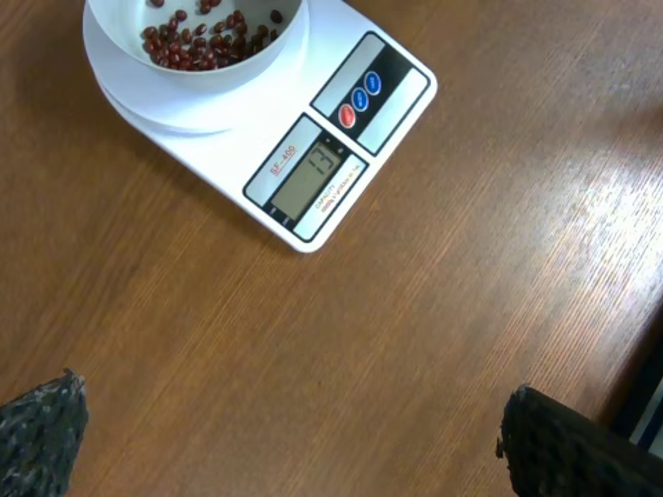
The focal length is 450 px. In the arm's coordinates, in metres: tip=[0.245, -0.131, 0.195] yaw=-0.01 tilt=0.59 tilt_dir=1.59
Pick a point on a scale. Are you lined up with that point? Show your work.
Scale: at (287, 140)
Where the gripper would land: (304, 339)
Error right in the picture ≈ -0.012 m
Error up in the picture ≈ 0.129 m
Picture right, in the arm's axes = (cos(yaw), sin(yaw)) = (cos(-0.01), sin(-0.01)) = (1.000, -0.010)
Picture up, in the arm's axes = (-sin(yaw), cos(yaw)) = (0.010, 1.000)
Move = error right × picture right + error up × picture up = -0.012 × (1.000, -0.010) + 0.129 × (0.010, 1.000) = (-0.011, 0.129) m
New position = tip + move = (0.245, -0.131) + (-0.011, 0.129) = (0.234, -0.002) m
Length of the move = √((-0.011)² + 0.129²) = 0.129 m
Lined up (within 0.02 m)? 0.129 ≥ 0.02, so no
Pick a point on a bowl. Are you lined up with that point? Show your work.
Bowl: at (125, 25)
Where the gripper would land: (304, 339)
Error right in the picture ≈ -0.106 m
Error up in the picture ≈ 0.182 m
Picture right, in the arm's axes = (cos(yaw), sin(yaw)) = (cos(-0.01), sin(-0.01)) = (1.000, -0.010)
Picture up, in the arm's axes = (-sin(yaw), cos(yaw)) = (0.010, 1.000)
Move = error right × picture right + error up × picture up = -0.106 × (1.000, -0.010) + 0.182 × (0.010, 1.000) = (-0.104, 0.183) m
New position = tip + move = (0.245, -0.131) + (-0.104, 0.183) = (0.141, 0.052) m
Length of the move = √((-0.104)² + 0.183²) = 0.210 m
Lined up (within 0.02 m)? 0.210 ≥ 0.02, so no
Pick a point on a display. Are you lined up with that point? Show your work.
Display: at (321, 160)
Where the gripper would land: (304, 339)
Error right in the picture ≈ 0.010 m
Error up in the picture ≈ 0.117 m
Picture right, in the arm's axes = (cos(yaw), sin(yaw)) = (cos(-0.01), sin(-0.01)) = (1.000, -0.010)
Picture up, in the arm's axes = (-sin(yaw), cos(yaw)) = (0.010, 1.000)
Move = error right × picture right + error up × picture up = 0.010 × (1.000, -0.010) + 0.117 × (0.010, 1.000) = (0.011, 0.117) m
New position = tip + move = (0.245, -0.131) + (0.011, 0.117) = (0.256, -0.014) m
Length of the move = √(0.011² + 0.117²) = 0.118 m
Lined up (within 0.02 m)? 0.118 ≥ 0.02, so no
